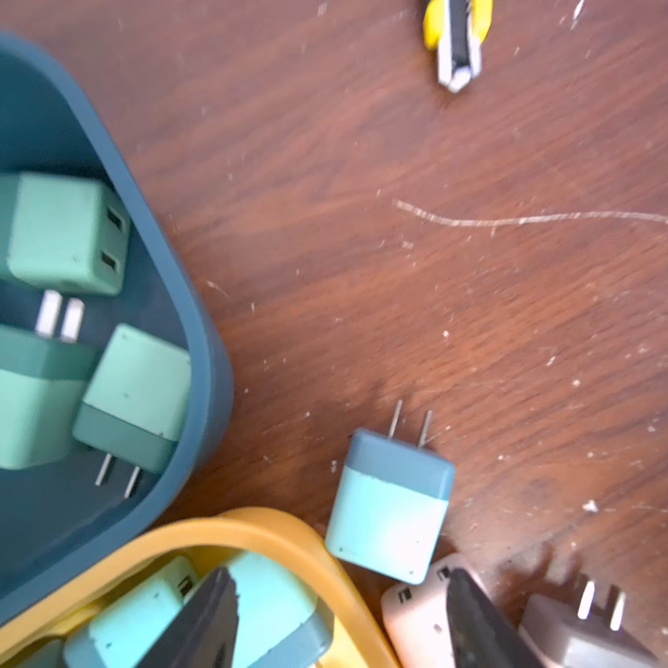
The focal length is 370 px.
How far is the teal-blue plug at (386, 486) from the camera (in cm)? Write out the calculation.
Physical span ≈ 4.0 cm
Edge pixels: (342, 473), (448, 505)
Span in pixels = sqrt((448 - 342)^2 + (505 - 473)^2) = 111 px
Depth = focal length * physical span / span in pixels = 370 * 4.0 / 111 = 13.3 cm
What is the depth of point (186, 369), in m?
0.143
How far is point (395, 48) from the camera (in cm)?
18.3
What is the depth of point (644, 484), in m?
0.164
